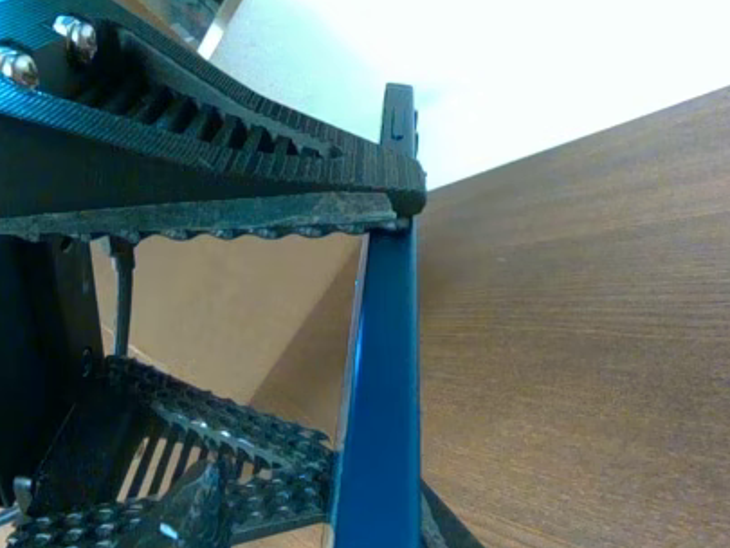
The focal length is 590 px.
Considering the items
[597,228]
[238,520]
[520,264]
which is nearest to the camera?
[238,520]

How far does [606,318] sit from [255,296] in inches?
21.27

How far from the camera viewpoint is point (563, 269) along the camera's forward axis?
1.644 ft

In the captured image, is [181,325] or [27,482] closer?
[27,482]

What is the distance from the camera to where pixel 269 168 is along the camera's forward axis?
0.280 ft

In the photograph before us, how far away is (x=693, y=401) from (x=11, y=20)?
35.7cm

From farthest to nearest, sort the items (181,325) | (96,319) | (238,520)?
(181,325) → (96,319) → (238,520)

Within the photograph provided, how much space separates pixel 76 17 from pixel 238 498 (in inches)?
4.07

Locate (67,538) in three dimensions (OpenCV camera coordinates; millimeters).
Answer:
(-63, 56, 118)

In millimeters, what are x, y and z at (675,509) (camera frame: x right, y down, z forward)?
(151, 115, 300)

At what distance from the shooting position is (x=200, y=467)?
0.087 meters

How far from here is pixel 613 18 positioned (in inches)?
19.84

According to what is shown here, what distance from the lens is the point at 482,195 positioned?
28.12 inches

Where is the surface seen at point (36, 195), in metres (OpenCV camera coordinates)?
(-0.042, -0.010, 0.071)

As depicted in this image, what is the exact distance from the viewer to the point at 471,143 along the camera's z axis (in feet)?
2.382

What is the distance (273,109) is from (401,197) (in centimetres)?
3.0

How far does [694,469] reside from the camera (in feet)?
1.008

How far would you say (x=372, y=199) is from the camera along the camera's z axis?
0.091 meters

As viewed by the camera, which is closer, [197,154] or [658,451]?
[197,154]

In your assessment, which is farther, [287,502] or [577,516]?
[577,516]

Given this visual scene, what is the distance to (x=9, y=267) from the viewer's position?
115mm

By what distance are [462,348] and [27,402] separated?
433mm

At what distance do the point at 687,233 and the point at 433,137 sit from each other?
1.268ft
